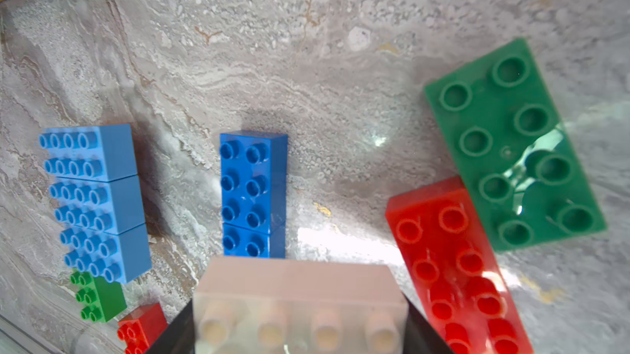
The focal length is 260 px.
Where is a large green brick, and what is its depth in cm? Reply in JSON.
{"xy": [521, 171], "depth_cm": 8.8}
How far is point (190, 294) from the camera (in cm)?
20.2
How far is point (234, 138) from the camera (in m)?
0.136
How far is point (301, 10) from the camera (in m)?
0.130
